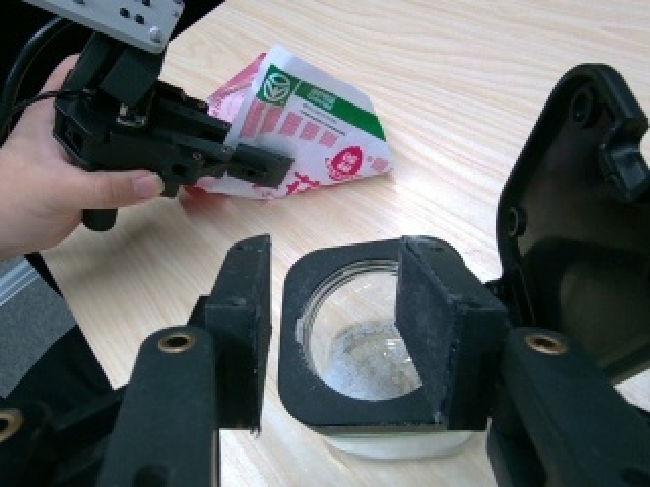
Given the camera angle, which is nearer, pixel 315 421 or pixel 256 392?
pixel 256 392

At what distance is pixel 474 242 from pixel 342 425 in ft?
0.517

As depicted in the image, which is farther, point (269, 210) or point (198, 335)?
point (269, 210)

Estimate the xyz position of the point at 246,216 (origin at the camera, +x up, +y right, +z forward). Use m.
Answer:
(0.020, -0.058, 0.324)

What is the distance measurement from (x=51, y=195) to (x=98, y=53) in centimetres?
8.4

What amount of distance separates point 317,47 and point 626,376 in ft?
1.274

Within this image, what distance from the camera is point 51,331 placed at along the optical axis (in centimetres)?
112.1

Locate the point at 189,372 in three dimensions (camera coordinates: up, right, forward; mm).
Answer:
(-18, -19, 62)

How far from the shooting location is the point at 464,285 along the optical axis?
3.19 inches

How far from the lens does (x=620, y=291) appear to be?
0.102 metres

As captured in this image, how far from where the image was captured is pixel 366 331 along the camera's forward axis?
0.188 metres

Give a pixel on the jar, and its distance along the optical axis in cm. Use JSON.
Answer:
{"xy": [366, 335], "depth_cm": 18.7}

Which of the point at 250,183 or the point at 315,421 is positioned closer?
the point at 315,421

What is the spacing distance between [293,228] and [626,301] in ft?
0.744

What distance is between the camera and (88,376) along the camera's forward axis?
0.337 m

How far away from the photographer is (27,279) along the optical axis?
4.090ft

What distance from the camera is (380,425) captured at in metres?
0.148

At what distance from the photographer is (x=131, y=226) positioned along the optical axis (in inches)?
13.70
